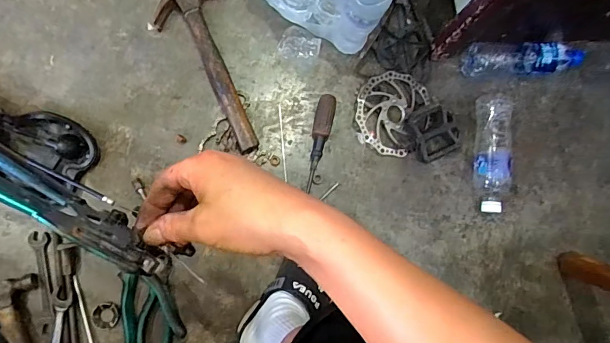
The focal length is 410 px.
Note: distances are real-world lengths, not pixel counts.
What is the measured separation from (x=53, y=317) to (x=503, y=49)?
36.03 inches

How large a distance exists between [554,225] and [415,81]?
381mm

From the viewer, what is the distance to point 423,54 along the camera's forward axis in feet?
2.493

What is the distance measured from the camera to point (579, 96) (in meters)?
0.805

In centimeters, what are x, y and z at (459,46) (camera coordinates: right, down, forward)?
(27.5, -22.1, 72.5)

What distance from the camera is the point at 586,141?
0.790m

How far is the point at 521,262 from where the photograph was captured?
0.747m

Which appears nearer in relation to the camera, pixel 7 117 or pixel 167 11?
pixel 7 117

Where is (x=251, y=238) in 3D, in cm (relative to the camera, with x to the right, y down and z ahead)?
(-3.6, 4.5, 27.4)

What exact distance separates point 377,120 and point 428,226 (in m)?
0.214

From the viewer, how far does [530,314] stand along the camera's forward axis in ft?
2.471

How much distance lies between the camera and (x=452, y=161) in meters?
0.756

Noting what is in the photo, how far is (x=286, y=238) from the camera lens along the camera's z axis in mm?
265

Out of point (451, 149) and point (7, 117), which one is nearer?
point (7, 117)

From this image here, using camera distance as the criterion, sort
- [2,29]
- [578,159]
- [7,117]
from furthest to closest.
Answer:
[578,159]
[2,29]
[7,117]

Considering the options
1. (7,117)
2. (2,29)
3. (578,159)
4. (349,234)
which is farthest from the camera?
(578,159)

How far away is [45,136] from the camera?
65.5 cm

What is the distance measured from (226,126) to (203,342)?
36.7 cm

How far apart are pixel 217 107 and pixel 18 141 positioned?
0.318 meters

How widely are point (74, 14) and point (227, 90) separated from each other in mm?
302

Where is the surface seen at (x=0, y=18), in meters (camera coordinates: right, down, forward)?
(-0.525, -0.264, 0.705)

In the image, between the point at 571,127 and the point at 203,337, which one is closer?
the point at 203,337

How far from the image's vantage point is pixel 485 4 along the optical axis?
0.582 metres
